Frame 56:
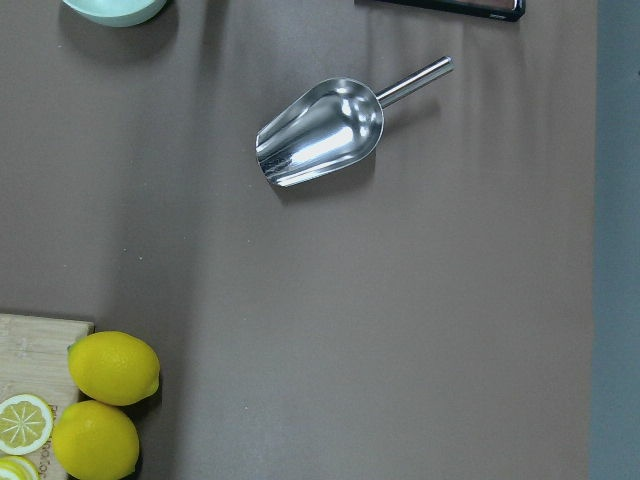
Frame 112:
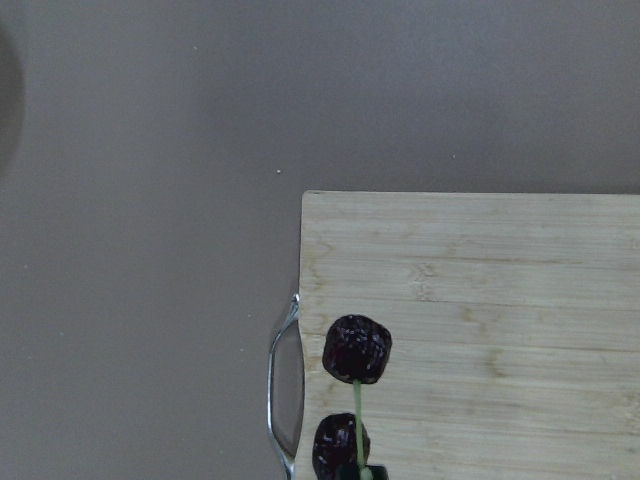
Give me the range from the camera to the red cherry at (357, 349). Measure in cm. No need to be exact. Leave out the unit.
17
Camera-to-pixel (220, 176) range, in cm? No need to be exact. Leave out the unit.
31
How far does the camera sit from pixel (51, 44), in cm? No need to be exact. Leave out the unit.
33
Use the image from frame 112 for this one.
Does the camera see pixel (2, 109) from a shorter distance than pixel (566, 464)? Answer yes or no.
No
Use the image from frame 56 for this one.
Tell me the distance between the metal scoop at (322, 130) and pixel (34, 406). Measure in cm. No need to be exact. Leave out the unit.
41
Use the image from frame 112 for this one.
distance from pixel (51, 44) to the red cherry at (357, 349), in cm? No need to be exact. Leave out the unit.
31
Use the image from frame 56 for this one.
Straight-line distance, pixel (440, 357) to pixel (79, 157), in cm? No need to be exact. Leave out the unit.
46
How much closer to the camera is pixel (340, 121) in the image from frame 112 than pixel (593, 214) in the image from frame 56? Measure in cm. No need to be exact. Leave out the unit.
26
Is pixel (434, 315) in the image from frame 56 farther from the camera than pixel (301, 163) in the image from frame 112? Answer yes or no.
Yes
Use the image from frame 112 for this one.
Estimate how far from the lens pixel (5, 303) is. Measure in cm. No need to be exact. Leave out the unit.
32
